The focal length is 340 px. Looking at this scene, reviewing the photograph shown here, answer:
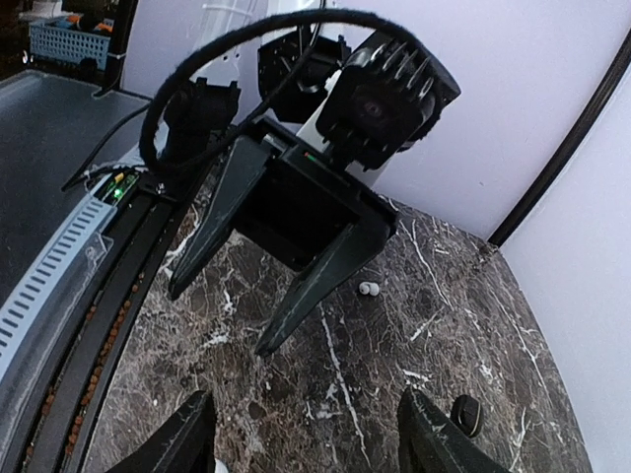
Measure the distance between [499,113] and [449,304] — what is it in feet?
1.46

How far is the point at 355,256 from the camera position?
0.16 meters

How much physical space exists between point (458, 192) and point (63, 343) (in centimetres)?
80.8

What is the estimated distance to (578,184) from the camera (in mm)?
603

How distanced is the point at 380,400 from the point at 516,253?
635 millimetres

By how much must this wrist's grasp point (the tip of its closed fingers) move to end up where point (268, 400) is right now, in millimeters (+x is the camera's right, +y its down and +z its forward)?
(-34, 97, 189)

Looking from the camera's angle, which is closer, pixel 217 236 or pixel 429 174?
pixel 217 236

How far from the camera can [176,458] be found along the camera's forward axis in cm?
6.3

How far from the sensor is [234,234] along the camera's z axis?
1.412 ft

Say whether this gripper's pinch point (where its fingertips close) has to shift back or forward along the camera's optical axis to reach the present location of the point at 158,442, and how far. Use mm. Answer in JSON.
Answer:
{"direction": "back", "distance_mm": 31}

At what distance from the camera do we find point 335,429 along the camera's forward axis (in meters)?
0.28

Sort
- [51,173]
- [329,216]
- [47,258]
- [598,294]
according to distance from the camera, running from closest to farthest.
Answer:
[329,216]
[47,258]
[51,173]
[598,294]

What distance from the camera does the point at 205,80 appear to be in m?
0.37

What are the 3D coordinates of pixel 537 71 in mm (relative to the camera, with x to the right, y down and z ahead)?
(505, -362, 556)

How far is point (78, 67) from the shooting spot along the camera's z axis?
0.59 meters

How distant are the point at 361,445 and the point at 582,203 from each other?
70.1 cm

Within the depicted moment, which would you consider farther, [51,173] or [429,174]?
[429,174]

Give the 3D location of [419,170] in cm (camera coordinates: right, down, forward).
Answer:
(25.6, -15.0, 72.5)

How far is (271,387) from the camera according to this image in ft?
0.96

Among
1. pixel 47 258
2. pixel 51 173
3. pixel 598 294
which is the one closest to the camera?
pixel 47 258

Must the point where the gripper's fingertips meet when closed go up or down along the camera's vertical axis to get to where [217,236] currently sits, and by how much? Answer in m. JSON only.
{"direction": "up", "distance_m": 0.053}

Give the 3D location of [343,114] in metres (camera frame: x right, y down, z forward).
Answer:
(0.016, -0.052, 0.135)

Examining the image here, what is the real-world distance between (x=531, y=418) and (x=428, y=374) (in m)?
0.21

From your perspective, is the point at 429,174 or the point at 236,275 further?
the point at 429,174

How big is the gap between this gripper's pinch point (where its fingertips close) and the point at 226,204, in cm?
9.4

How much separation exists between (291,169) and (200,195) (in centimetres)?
32.5

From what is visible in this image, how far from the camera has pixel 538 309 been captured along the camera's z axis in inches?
24.61
